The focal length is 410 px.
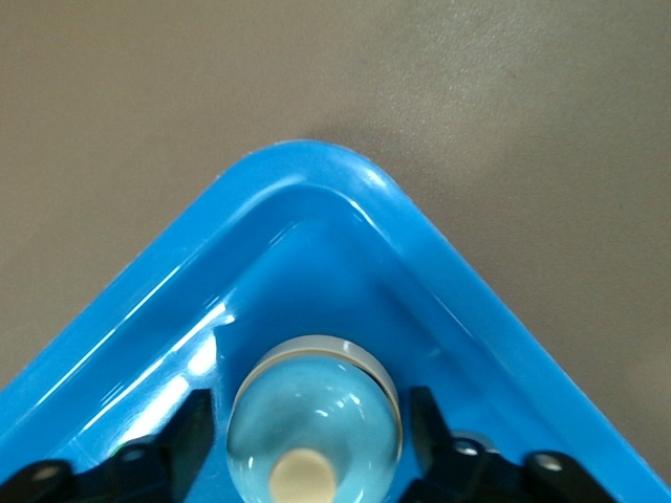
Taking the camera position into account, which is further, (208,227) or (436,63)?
(436,63)

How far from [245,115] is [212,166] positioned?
2.3 cm

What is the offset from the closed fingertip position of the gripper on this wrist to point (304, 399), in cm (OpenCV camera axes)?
(0.1, -1.5, -4.0)

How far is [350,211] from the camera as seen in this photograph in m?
0.126

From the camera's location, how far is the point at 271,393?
0.126 metres

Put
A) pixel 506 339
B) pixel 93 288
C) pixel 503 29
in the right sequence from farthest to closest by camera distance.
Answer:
pixel 93 288
pixel 503 29
pixel 506 339

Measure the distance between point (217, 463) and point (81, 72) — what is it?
0.165m

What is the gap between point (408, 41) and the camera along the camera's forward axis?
0.483 ft

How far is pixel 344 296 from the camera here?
0.153m

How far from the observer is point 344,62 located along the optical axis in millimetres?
150

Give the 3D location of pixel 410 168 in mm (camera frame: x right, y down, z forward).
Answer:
(27, -32, 151)

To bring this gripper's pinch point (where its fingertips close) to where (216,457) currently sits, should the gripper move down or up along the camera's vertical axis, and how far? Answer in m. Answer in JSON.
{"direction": "down", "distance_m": 0.023}

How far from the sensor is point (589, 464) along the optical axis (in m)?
0.122

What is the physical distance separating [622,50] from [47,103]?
216 mm

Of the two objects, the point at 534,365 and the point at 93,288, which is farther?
the point at 93,288

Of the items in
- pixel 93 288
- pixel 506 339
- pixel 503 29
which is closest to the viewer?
pixel 506 339

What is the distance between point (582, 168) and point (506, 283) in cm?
5.0

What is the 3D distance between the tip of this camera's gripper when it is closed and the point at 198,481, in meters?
0.057

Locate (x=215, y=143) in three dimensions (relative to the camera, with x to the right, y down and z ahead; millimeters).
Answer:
(-47, -42, 156)

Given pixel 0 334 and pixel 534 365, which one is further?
pixel 0 334

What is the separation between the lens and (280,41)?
0.151m

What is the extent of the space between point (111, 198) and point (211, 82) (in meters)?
0.061

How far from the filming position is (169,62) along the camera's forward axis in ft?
0.506

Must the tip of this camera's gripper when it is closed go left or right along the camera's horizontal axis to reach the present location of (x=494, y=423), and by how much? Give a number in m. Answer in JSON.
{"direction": "right", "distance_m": 0.070}

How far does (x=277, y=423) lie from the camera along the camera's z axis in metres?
0.123

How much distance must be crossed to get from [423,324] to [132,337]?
103 mm

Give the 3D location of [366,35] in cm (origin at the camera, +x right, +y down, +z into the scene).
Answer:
(1.0, -8.0, 14.8)
